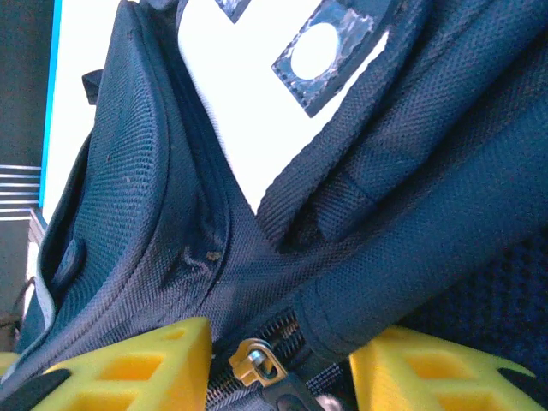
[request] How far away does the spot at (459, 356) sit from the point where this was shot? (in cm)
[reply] 6.7
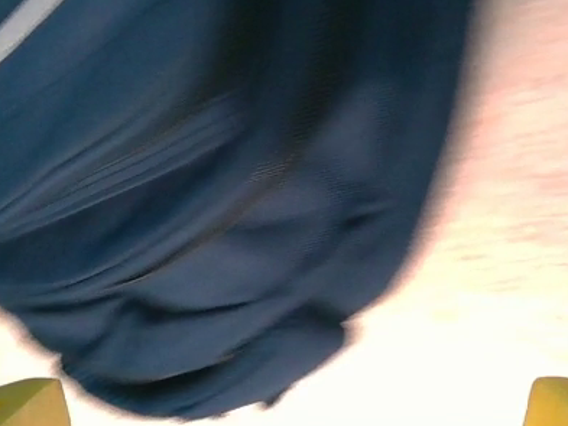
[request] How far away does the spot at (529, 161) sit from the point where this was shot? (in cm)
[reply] 20.9
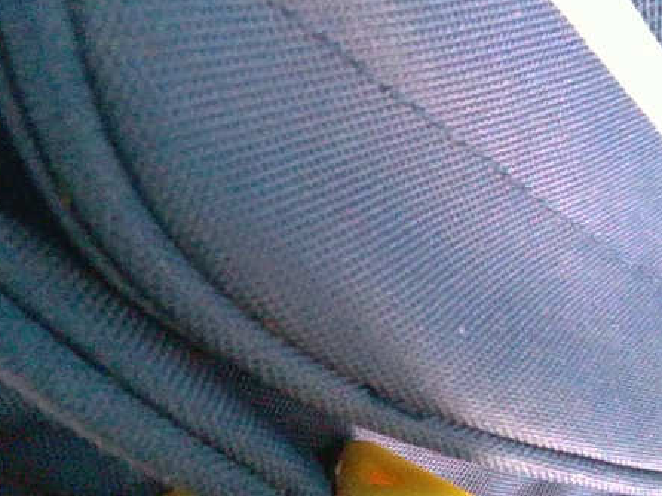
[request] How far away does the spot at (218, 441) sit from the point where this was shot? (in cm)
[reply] 6.4
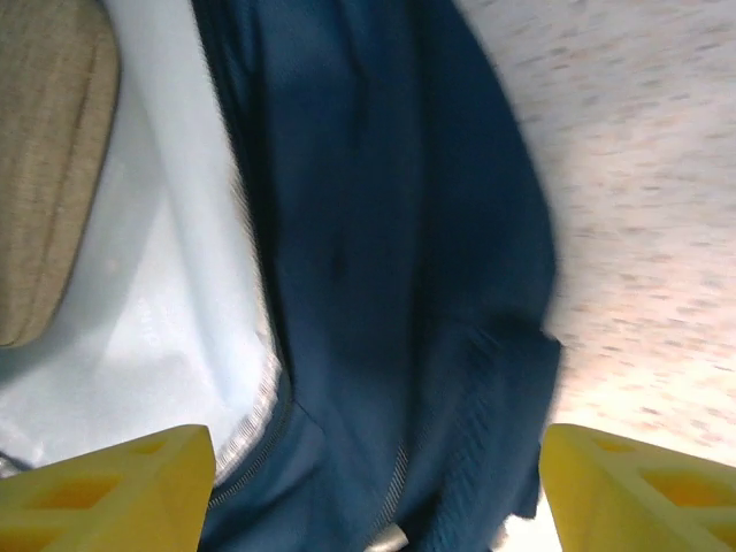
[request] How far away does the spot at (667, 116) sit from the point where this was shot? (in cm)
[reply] 15.0
